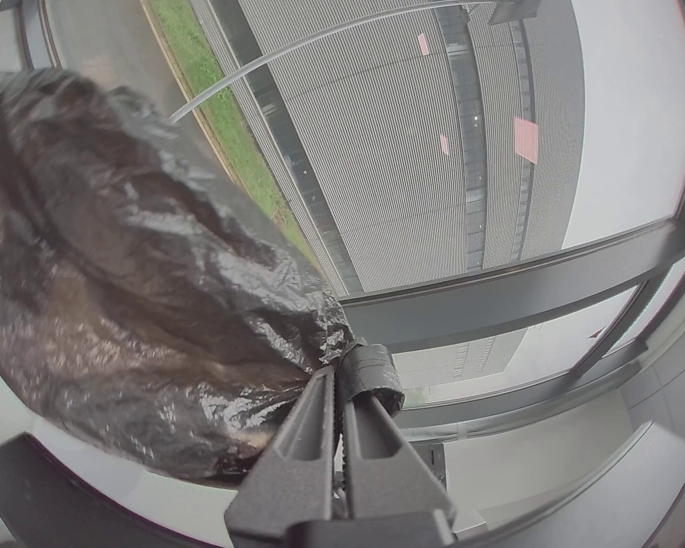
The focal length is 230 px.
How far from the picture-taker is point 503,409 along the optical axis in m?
1.452

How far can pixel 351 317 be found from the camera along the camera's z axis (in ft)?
2.218

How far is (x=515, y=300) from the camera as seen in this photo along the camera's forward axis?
1.804ft

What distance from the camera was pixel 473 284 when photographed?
0.624m

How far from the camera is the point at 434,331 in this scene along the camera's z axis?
570mm

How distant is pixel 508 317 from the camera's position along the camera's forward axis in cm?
52.7

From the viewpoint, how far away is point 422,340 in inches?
22.31

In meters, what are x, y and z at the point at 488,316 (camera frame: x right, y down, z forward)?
(0.390, 0.119, 0.547)

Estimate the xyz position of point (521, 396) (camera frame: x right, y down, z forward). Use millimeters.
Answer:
(1439, 1010, 1438)

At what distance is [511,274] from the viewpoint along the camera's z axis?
60.7 centimetres

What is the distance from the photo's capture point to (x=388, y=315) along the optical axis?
64.4cm

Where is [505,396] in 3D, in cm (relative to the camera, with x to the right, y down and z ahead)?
(130.1, 100.2, 148.9)

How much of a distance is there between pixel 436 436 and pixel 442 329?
1780mm
